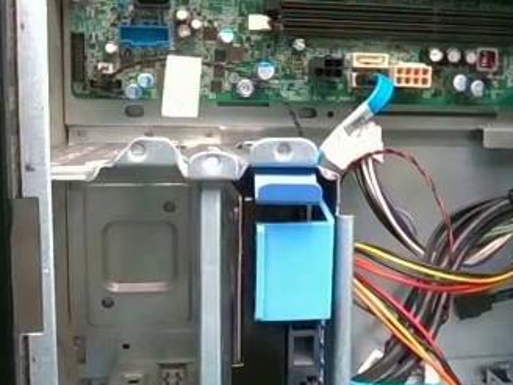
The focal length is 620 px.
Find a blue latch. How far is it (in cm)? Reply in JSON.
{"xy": [293, 287], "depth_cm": 16.2}
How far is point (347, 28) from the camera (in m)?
0.29
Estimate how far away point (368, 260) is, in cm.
27.0
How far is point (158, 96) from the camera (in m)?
0.29
